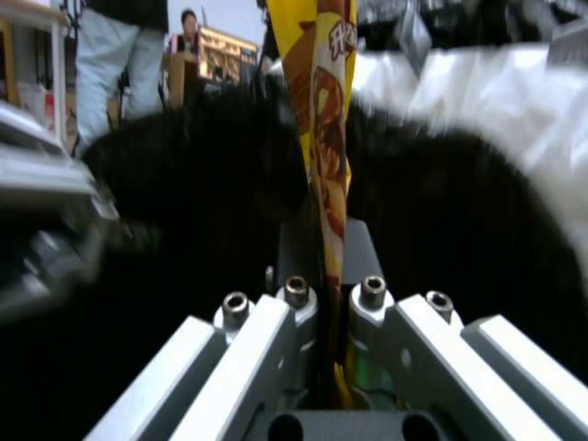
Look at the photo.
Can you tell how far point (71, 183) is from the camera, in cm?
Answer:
About 9.9 cm from the camera.
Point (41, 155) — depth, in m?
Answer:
Roughly 0.096 m.
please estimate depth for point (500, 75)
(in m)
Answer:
Approximately 0.376 m.
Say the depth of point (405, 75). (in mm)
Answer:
Somewhere near 496 mm.
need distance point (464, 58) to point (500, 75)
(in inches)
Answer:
It's about 2.4 in.
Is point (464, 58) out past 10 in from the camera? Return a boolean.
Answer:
true
